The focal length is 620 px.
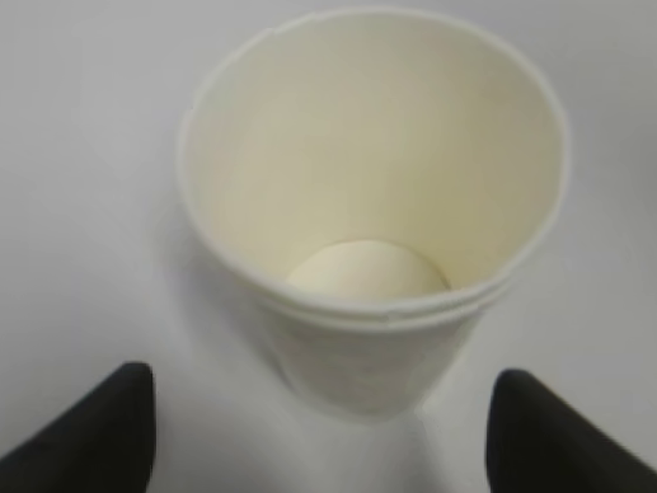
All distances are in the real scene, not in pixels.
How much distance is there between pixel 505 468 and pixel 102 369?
4.71 inches

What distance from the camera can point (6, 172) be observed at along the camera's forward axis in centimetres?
22.2

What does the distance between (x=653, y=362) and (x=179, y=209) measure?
14.9 centimetres

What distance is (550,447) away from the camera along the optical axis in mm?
90

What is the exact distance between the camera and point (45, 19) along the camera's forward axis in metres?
0.27

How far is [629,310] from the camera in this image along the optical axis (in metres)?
0.18

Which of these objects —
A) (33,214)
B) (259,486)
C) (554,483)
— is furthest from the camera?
(33,214)

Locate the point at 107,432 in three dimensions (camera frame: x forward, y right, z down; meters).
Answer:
(0.089, -0.031, 0.026)

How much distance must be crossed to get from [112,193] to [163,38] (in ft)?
0.27

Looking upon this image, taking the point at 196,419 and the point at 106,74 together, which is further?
the point at 106,74

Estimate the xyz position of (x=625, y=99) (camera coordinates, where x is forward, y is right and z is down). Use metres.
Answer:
(0.222, 0.104, -0.052)

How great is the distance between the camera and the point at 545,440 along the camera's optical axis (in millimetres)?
92

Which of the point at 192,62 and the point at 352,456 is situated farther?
the point at 192,62

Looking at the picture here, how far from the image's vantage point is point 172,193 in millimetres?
213

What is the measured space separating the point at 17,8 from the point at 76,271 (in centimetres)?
14.8

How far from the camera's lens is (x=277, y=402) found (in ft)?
0.56

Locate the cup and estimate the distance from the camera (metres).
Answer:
(372, 264), 0.200 metres

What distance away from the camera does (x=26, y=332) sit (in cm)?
18.7
